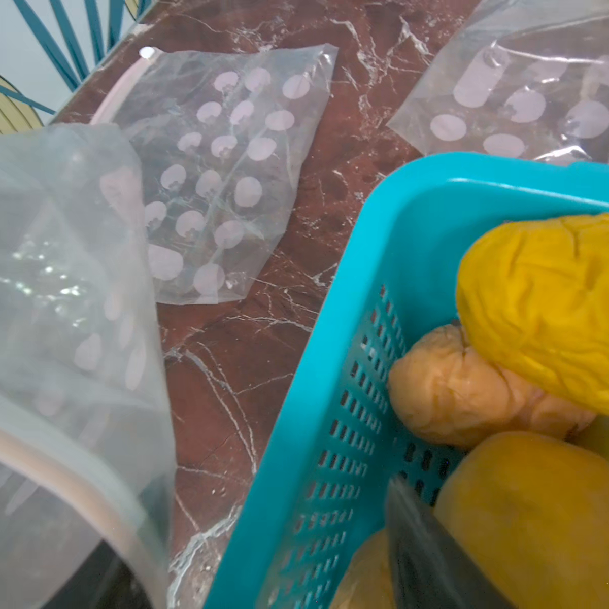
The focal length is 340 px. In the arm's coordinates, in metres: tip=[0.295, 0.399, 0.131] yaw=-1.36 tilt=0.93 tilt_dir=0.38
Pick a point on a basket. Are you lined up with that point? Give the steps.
Basket: at (342, 445)
Spot straight below the gripper: (284, 493)
Error right in the image ≈ 0.017 m
Error up in the image ≈ 0.015 m
Image right, in the arm's axes = (cos(yaw), sin(yaw)) = (cos(-1.36), sin(-1.36)) = (0.209, -0.978)
Image up, in the arm's axes = (-sin(yaw), cos(yaw)) = (0.978, 0.209)
Move = error right * image right + error up * image up = 0.017 * (0.209, -0.978) + 0.015 * (0.978, 0.209) = (0.018, -0.013) m
Target = tip + move = (0.295, 0.399) + (0.018, -0.013) = (0.313, 0.386) m
Length of the move = sqrt(0.018^2 + (-0.013)^2) = 0.022 m
Lined up (within 0.02 m)? 0.022 >= 0.02, so no
